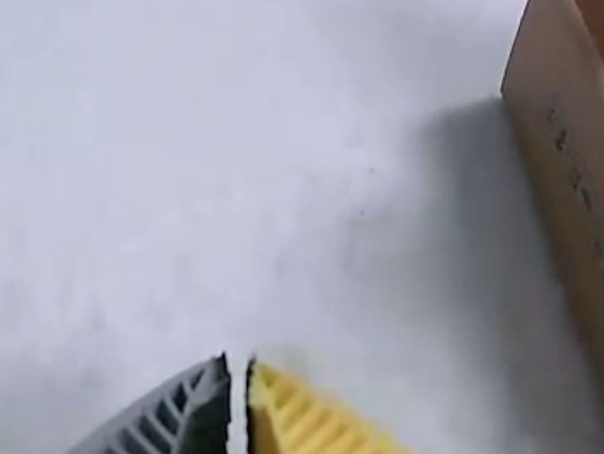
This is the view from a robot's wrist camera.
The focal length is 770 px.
Measure how far the surface at 134,71 and the surface at 476,307 are from each other. (Unit: inches) Digits only.
Answer: 6.0
The surface at 413,264 — depth, in inches? Digits only.
Answer: 9.5
How far is it from the surface at 413,264 over to the surface at 382,11, in inches? Digits only.
Answer: 4.8
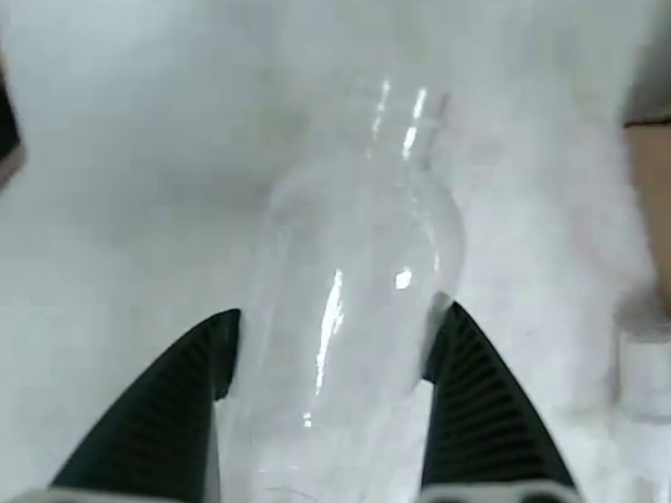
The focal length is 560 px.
Measure how far the surface at 172,359 and the surface at 128,455 are from each other. (Unit: inches) Digits only.
Answer: 1.1
The surface at 654,275 — depth, in inches? Digits only.
Answer: 6.8
How far is it from the surface at 405,195 over to the surface at 654,275, in inches? Digits only.
Answer: 3.3
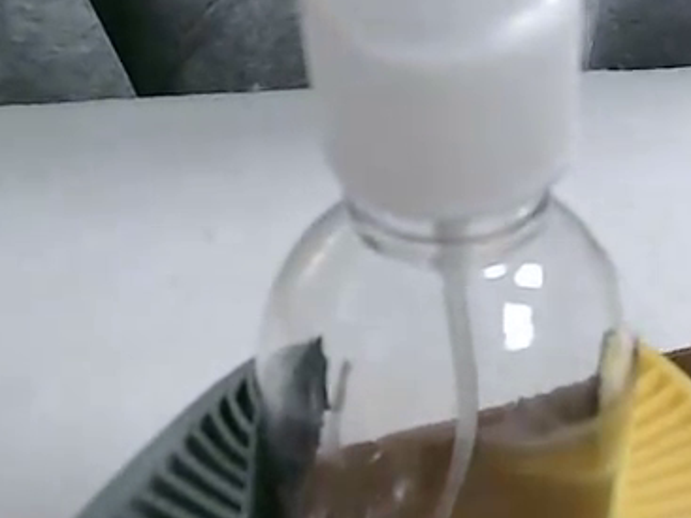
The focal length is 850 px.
Measure how far the surface at 115,129 and the surface at 484,309 are from each other. (Unit: inches) Digits only.
Answer: 11.1
The surface at 484,309 — depth, in inches? Digits only.
Answer: 3.5
How far is it from the surface at 155,21 over to the surface at 40,68, in inches? Digits only.
Answer: 1.7
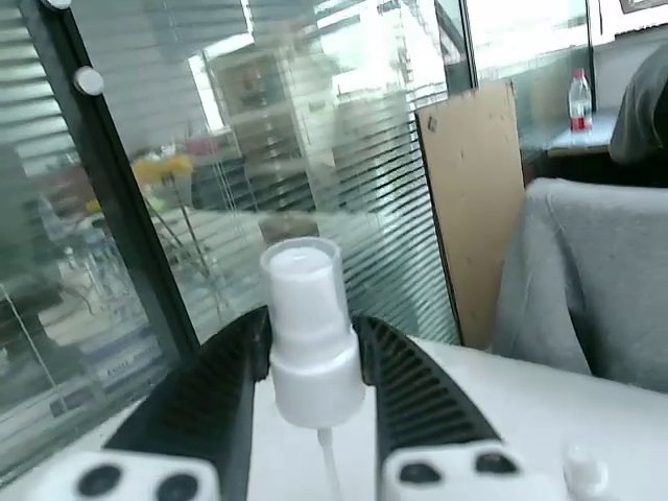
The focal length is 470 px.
Measure how far the black frame post located at 105,177 and the tall brown board located at 475,199 are from each other. (Unit: inches) Digits only.
Answer: 31.8
The tall brown board located at 475,199 — depth, in inches? Digits only.
Answer: 44.2
How far is it from the surface at 485,43 over to the surface at 517,346, in inches? Digits only.
Answer: 35.0
